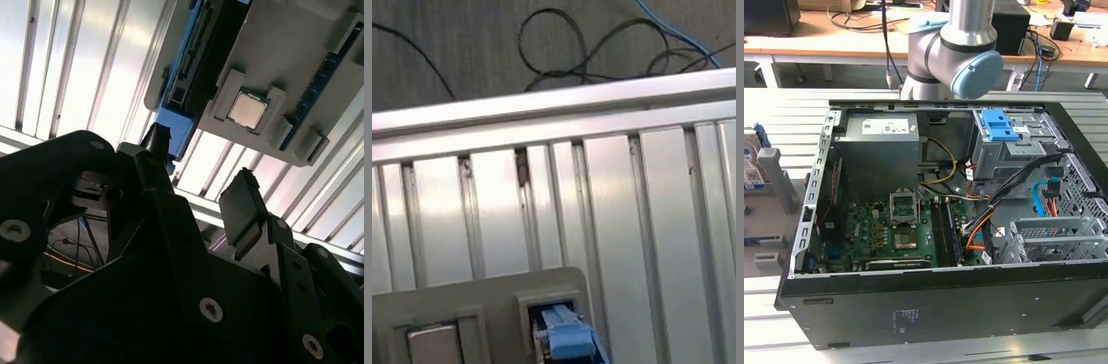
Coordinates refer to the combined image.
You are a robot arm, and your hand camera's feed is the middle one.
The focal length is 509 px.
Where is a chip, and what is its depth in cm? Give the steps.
Pixel: (432, 350)
Edges: (411, 355), (459, 348)
Span in pixels = sqrt((459 - 411)^2 + (355 - 348)^2) = 49 px
Real span: about 3.1 cm
Distance from the camera = focal length * real span / span in pixels = 509 * 3.1 / 49 = 32.2 cm
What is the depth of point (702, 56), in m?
1.208
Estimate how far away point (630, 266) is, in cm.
35.4
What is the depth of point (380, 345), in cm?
33.9
